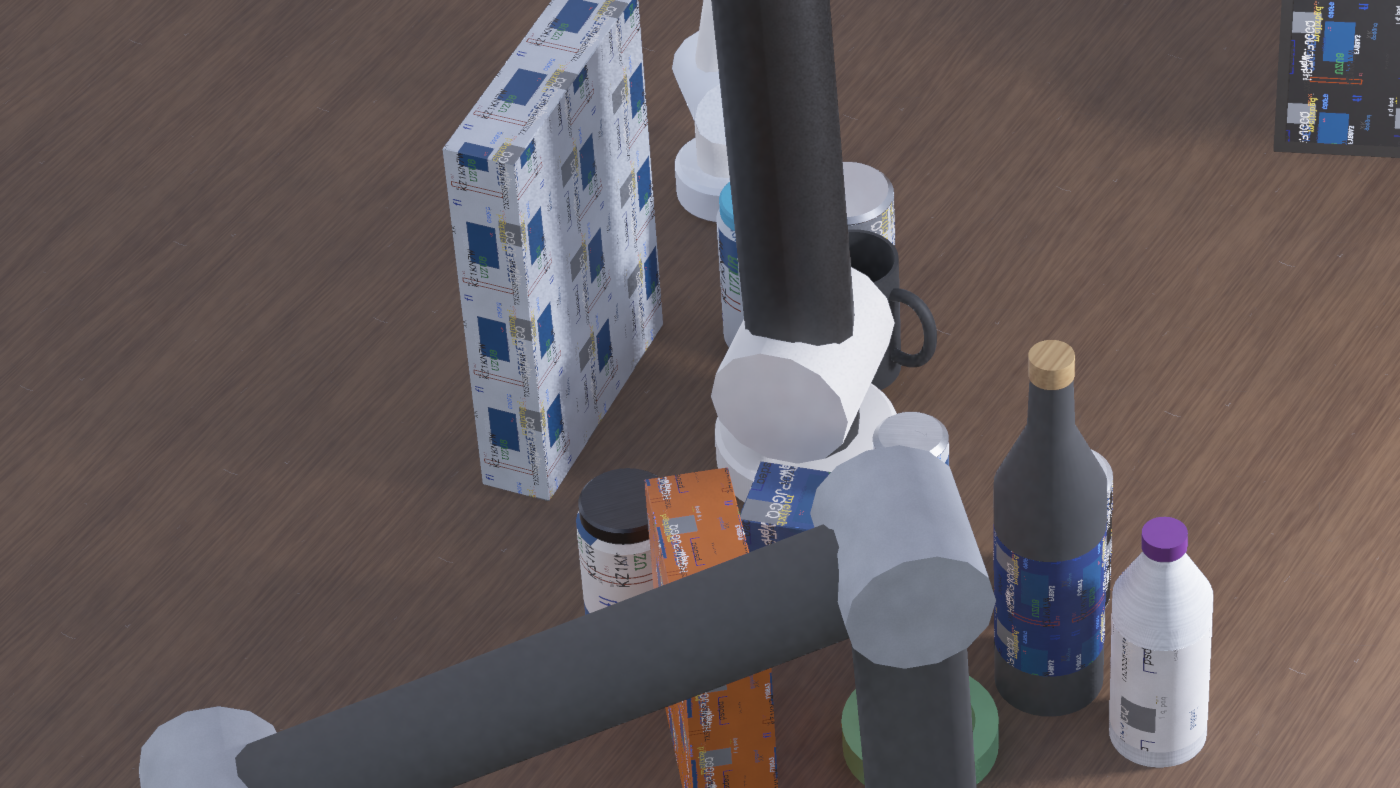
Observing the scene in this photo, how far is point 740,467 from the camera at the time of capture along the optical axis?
9.729ft

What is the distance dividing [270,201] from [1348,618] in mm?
954

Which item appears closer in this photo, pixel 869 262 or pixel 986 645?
pixel 986 645

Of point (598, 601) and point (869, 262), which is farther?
point (869, 262)

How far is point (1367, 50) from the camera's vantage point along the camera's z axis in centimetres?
302.1

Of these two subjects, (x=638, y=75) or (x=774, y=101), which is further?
(x=638, y=75)

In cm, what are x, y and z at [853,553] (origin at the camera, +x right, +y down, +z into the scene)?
(7.7, 8.0, 202.8)

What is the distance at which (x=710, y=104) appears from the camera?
10.318 feet

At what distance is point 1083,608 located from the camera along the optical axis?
9.022 ft

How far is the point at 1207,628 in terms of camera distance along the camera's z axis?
2705 mm

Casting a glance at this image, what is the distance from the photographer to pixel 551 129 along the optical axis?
283.3 cm

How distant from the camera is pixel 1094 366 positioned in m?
3.077

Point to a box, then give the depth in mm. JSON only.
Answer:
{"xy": [555, 240], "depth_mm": 2888}

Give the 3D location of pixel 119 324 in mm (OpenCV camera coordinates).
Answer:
(-453, -54, 3172)

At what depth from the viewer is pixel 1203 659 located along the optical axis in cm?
272.0

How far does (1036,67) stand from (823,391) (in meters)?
0.571

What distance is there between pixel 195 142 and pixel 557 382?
530 millimetres

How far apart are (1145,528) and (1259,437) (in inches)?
14.29
